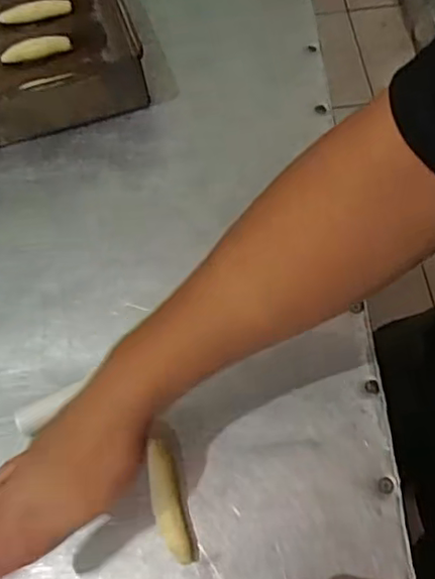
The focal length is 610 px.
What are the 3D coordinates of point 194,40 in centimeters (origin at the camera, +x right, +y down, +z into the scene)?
(-2.3, -24.8, 60.1)

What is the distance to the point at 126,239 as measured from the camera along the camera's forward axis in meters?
0.490

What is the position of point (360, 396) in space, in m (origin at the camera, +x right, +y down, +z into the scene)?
(0.100, 0.074, 0.425)

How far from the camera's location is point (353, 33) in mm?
1784

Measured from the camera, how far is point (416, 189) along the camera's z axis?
29.1 centimetres

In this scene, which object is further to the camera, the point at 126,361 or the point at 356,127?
the point at 126,361

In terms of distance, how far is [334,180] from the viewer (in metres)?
0.295

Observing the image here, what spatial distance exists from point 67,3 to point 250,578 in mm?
563

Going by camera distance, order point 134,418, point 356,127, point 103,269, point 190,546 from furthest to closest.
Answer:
point 103,269
point 190,546
point 134,418
point 356,127

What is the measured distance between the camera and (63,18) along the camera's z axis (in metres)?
0.630

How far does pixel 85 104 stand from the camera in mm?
536

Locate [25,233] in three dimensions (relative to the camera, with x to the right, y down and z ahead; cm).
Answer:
(-15.7, -4.6, 49.8)

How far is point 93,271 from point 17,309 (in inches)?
2.52

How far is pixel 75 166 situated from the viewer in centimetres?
53.3

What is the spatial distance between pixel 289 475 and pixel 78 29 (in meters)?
0.491

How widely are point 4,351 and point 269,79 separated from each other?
0.342 metres

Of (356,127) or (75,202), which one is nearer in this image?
(356,127)

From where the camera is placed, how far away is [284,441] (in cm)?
41.5

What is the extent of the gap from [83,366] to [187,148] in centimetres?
21.3

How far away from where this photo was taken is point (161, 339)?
328mm

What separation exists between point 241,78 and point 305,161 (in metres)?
0.296

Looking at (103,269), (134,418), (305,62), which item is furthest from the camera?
(305,62)
